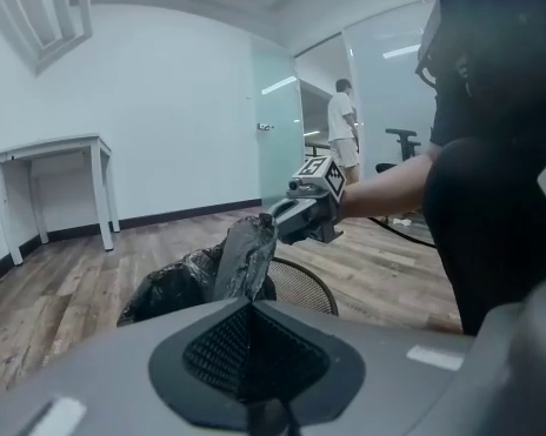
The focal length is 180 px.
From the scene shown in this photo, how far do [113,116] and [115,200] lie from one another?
2.621 ft

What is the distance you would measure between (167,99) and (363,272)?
6.947ft

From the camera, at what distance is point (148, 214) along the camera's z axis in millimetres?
1485

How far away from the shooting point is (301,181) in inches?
14.07

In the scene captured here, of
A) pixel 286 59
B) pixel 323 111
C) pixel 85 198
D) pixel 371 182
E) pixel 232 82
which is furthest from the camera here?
pixel 323 111

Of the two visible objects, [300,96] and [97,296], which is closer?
[97,296]

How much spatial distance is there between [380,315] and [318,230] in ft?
1.258

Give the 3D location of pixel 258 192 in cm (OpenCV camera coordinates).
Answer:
(-18.7, -33.7, 227.5)

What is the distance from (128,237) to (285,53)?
324.3cm

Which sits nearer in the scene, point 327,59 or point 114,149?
point 114,149

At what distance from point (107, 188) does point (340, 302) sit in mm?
1885

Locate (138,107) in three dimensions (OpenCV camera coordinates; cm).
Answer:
(-124.6, -106.5, 121.8)

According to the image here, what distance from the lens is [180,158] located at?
159.5 cm

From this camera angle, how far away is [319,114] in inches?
139.62

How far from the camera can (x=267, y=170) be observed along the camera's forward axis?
2315mm

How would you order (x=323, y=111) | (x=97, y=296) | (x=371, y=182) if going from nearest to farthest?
(x=371, y=182), (x=97, y=296), (x=323, y=111)

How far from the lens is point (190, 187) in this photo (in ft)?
5.619

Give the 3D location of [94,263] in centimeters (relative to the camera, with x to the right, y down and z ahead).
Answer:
(-99.4, 27.5, 69.4)

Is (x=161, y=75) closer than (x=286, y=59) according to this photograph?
Yes

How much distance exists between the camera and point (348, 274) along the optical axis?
0.719 meters

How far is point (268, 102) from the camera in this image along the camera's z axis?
214.8cm

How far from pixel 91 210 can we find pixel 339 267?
198.1cm

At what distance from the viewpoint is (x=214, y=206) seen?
192.2 cm
